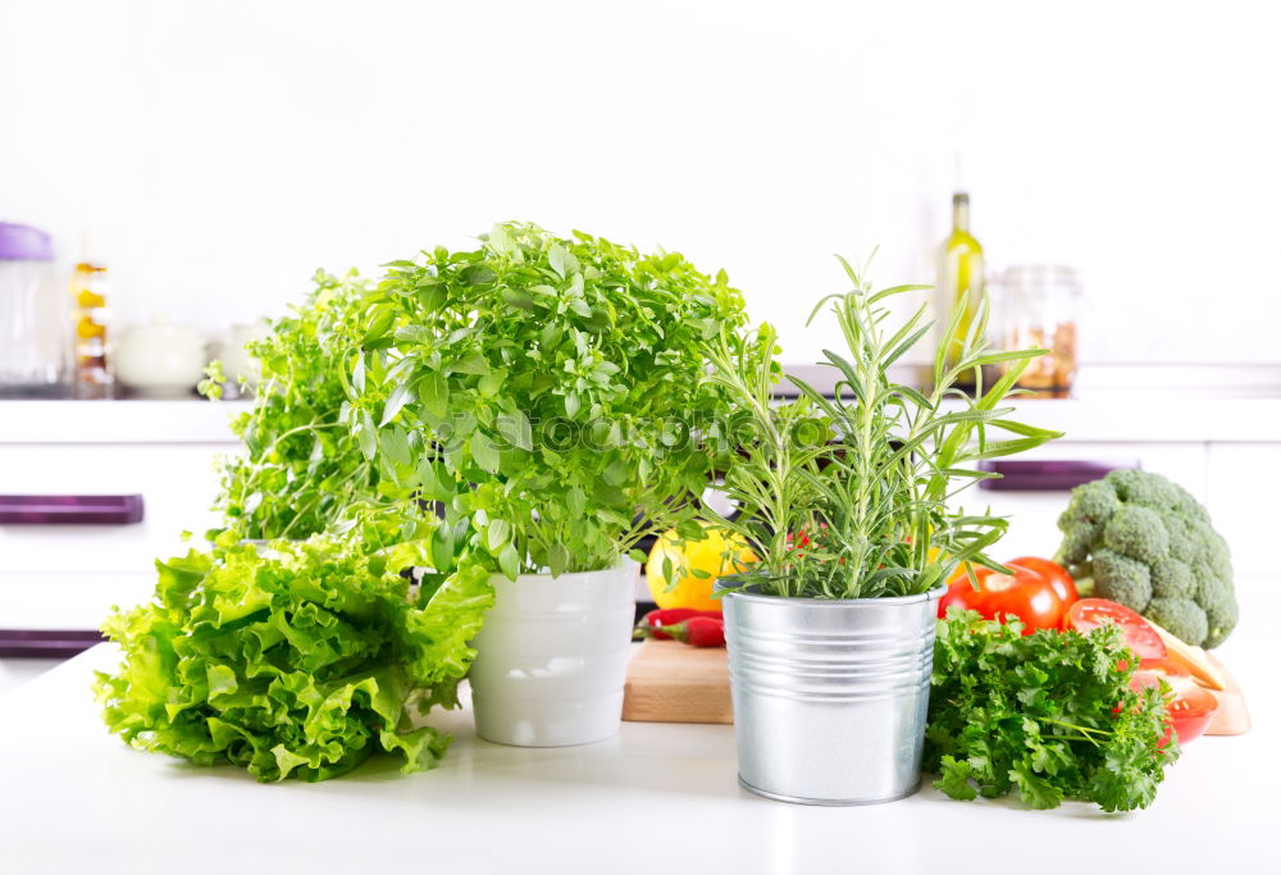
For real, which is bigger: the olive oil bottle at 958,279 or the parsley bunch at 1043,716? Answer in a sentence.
Judging true size, the larger of the olive oil bottle at 958,279 and the parsley bunch at 1043,716 is the olive oil bottle.

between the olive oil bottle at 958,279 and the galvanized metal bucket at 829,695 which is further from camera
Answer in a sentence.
In this photo, of the olive oil bottle at 958,279 and the galvanized metal bucket at 829,695, the more distant one is the olive oil bottle.

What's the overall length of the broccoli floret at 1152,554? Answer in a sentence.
Along its longest axis, the broccoli floret at 1152,554 measures 170 mm.

